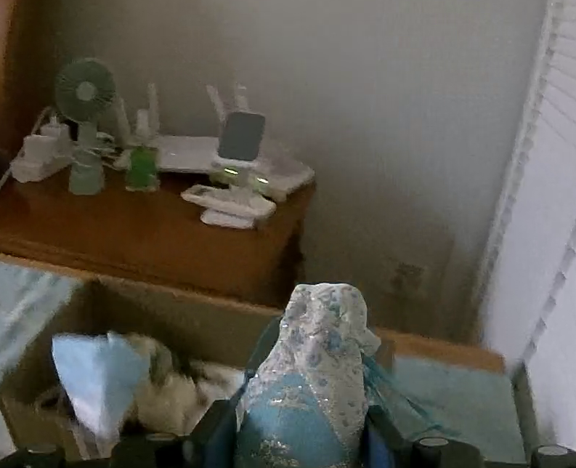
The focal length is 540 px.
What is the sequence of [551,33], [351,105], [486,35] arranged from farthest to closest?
[351,105] → [486,35] → [551,33]

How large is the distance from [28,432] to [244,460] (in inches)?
8.66

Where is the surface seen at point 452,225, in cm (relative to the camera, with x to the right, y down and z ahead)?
(30.2, -1.9, 96.4)

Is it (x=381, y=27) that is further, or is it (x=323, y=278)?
(x=323, y=278)

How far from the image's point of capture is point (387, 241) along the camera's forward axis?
3.307ft

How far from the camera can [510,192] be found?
32.86 inches

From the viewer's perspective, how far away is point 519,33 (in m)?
0.791

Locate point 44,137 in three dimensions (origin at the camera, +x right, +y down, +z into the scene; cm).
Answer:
(-40.6, -16.8, 83.4)

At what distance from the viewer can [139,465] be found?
0.268 ft

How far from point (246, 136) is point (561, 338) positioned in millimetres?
509

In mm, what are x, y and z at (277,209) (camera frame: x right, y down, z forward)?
(-17, -37, 826)

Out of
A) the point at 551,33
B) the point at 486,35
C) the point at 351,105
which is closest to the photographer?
the point at 551,33

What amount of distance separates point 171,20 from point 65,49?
23.5 cm

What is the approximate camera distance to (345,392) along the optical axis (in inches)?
5.01

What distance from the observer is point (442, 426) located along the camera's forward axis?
37.0 cm

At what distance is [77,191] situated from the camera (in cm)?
81.1

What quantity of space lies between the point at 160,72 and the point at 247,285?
0.518 m

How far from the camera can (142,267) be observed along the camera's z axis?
644 mm

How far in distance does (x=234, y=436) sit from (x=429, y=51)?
842 mm

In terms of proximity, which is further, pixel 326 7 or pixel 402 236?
pixel 402 236

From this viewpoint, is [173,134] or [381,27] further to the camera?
[173,134]

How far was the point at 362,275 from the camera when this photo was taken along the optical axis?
105.1 cm
